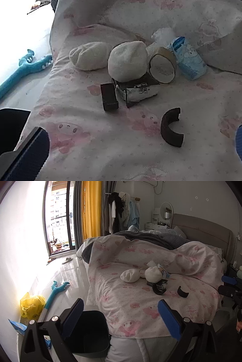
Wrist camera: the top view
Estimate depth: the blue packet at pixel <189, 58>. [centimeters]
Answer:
It's roughly 39.0 centimeters from the lens.
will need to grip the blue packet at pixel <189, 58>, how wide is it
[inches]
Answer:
About 3.0 inches across.
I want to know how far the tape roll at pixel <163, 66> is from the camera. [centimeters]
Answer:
Around 35.8 centimeters.
